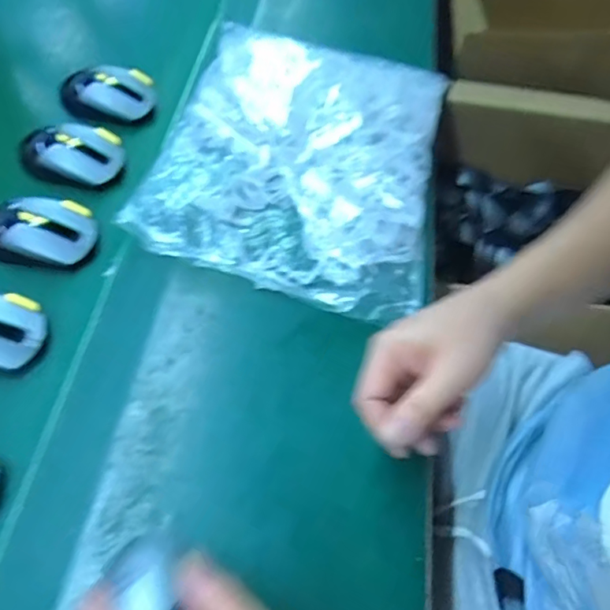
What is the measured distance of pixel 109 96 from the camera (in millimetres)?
592

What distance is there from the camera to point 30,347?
0.434 meters

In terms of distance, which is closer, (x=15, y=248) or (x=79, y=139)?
(x=15, y=248)

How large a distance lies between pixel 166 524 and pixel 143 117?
1.475ft

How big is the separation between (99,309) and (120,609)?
0.278m

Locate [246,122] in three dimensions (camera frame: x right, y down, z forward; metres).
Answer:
(-0.064, -0.199, 0.558)

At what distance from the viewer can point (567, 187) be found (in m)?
0.865

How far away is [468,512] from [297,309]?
250 millimetres

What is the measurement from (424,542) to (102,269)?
0.375 meters

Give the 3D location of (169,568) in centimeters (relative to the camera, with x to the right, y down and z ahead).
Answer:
(-7.4, 14.4, 27.8)

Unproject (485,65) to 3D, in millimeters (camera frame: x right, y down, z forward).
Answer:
(369, -490, 1047)

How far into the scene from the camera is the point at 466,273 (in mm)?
815

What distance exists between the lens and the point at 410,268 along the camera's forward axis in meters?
0.496

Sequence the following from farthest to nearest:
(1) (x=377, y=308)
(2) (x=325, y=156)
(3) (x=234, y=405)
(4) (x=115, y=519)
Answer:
(2) (x=325, y=156) → (1) (x=377, y=308) → (3) (x=234, y=405) → (4) (x=115, y=519)

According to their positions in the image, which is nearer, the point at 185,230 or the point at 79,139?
the point at 185,230

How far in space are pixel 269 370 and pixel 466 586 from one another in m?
0.262

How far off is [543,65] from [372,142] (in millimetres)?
678

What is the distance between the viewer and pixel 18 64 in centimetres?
132.0

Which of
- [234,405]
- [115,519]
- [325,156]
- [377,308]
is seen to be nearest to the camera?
[115,519]

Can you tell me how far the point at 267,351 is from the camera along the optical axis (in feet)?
1.464

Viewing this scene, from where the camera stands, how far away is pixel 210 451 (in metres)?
0.400

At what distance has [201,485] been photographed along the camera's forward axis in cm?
38.9

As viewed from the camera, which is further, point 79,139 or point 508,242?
point 508,242
